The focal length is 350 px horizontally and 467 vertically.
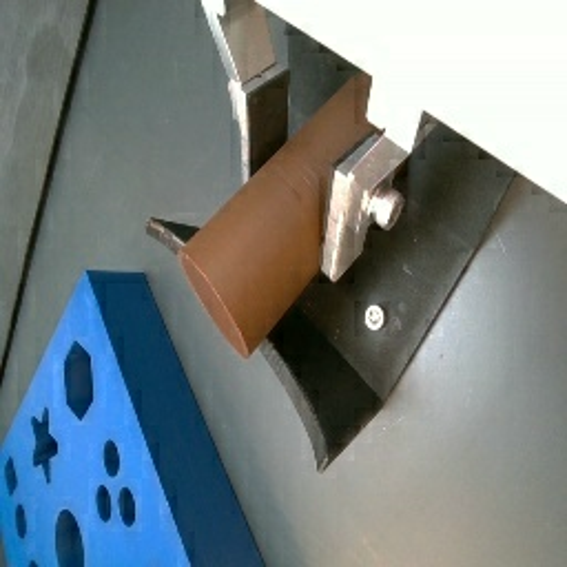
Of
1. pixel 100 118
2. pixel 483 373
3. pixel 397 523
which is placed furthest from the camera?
pixel 100 118

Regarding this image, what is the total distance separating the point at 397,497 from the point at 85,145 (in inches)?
13.92

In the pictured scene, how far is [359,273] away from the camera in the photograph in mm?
184

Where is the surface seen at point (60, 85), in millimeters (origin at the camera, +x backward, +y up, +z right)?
(-344, 151, -216)

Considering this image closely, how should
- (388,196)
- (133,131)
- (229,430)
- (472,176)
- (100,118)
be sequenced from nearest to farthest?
(388,196), (472,176), (229,430), (133,131), (100,118)

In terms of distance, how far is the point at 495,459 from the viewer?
0.514 feet

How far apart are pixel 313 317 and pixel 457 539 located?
0.11 metres

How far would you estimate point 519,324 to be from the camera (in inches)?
5.99

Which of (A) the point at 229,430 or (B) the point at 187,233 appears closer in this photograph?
(B) the point at 187,233

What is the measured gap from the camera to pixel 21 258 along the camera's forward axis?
39.5 centimetres

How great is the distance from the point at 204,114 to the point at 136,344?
0.442 feet

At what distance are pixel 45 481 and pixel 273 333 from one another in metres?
0.24

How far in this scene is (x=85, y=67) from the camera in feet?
1.12

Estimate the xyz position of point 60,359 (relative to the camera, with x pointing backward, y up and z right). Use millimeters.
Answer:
(-267, -43, -168)

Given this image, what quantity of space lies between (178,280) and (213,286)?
162 mm

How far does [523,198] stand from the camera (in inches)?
5.96

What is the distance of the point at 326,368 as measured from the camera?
0.547ft

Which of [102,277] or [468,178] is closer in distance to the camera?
[468,178]

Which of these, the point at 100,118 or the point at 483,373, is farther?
the point at 100,118

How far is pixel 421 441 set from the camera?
0.17 meters

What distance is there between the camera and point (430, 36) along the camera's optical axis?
0.07 metres

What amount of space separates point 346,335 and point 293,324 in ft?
0.10

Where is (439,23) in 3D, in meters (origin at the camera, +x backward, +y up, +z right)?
(-0.063, 0.036, 0.030)
